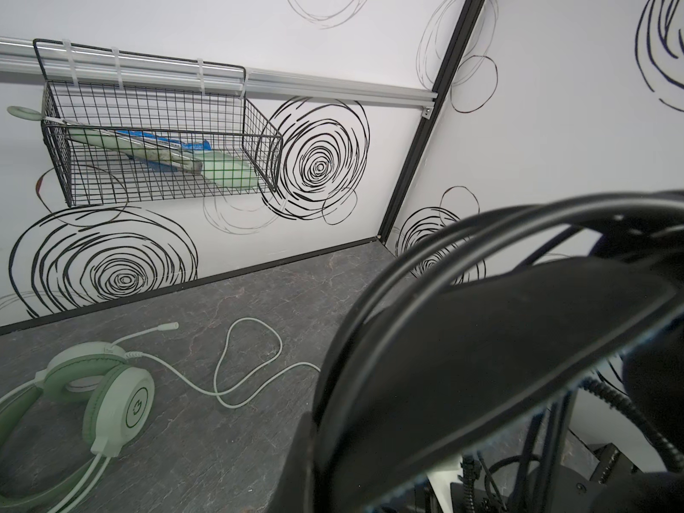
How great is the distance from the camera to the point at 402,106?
75.2cm

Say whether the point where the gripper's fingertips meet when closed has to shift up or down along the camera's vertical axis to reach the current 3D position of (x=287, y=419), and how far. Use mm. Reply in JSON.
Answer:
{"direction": "down", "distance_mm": 216}

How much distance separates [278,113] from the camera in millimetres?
583

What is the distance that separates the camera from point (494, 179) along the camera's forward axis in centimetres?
72.0

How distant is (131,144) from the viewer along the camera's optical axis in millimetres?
311

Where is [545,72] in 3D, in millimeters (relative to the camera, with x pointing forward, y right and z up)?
(607, 405, 345)

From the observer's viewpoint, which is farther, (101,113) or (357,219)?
(357,219)

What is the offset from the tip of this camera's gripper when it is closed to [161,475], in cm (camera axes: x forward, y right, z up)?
(30.2, -25.6, -24.6)

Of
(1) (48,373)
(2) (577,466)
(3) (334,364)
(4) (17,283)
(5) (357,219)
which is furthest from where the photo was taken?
(5) (357,219)

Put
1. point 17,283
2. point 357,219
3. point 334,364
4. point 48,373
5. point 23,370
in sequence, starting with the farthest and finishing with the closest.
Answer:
point 357,219 → point 17,283 → point 23,370 → point 48,373 → point 334,364

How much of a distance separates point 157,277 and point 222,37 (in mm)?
479

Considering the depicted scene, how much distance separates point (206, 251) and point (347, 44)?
520 mm

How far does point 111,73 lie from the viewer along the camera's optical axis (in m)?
0.37

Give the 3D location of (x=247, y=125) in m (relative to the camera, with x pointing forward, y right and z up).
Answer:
(0.557, -0.188, 0.241)

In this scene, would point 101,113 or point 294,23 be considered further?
point 294,23

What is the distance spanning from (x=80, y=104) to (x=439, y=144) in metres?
0.78

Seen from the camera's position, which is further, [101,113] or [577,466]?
[577,466]

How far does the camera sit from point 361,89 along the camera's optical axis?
0.63 meters

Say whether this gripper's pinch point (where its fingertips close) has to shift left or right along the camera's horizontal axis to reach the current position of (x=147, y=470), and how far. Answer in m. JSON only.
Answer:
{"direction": "left", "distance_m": 0.277}

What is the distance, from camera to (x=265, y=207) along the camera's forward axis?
2.295ft

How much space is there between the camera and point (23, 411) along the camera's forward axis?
378mm

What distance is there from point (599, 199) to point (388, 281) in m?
0.05

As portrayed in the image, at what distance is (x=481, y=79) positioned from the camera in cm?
70.3

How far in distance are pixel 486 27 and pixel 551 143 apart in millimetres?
294

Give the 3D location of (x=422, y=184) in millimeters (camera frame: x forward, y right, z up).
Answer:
(886, 238, 203)

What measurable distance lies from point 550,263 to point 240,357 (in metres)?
0.57

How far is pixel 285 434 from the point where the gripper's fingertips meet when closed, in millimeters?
458
